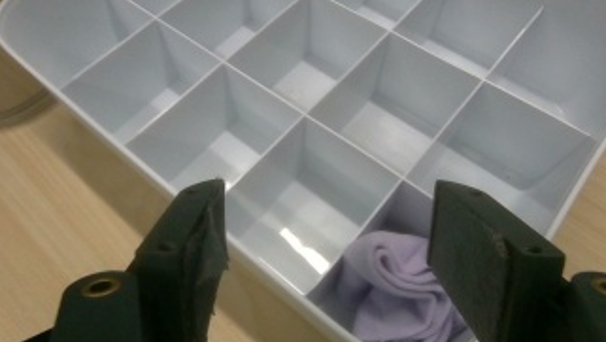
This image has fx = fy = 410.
Depth-wise, how much farther is point [134, 201] than the lilac cloth at [395, 290]? Measure in metres. Number only. 0.090
Tell me which of point [84, 140] and point [287, 144] is more distant from the lens. point [84, 140]
depth of point [505, 110]
Measure in metres. Number only. 0.233
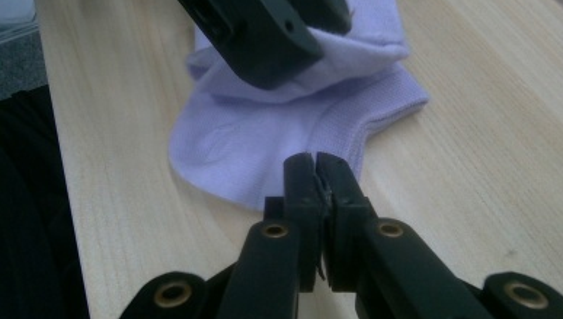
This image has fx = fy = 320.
Tell me which of point [226, 86] and point [309, 193] is more distant from the lens. point [226, 86]
depth of the sock at [265, 136]
Measure in metres. Number only. 0.105
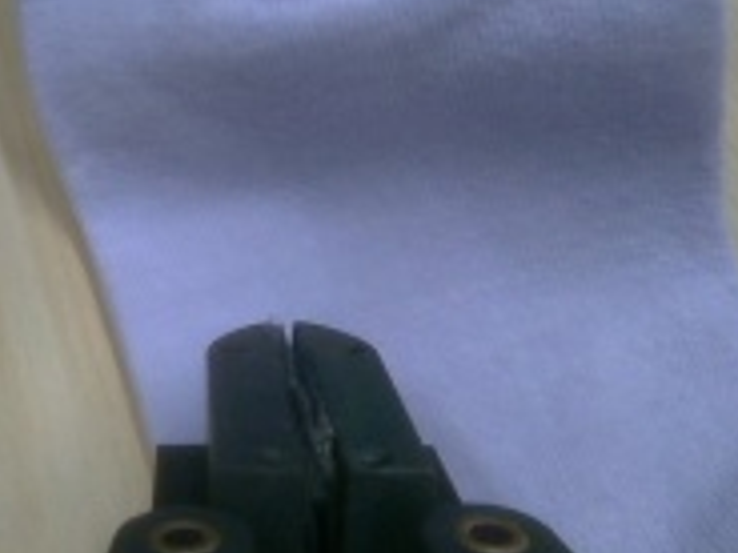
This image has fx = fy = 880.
Tell me which of point [375, 146] and point [82, 486] is more distant from the lens. point [375, 146]
depth of the lilac sock at [399, 114]
Measure in metres. Number only. 0.131
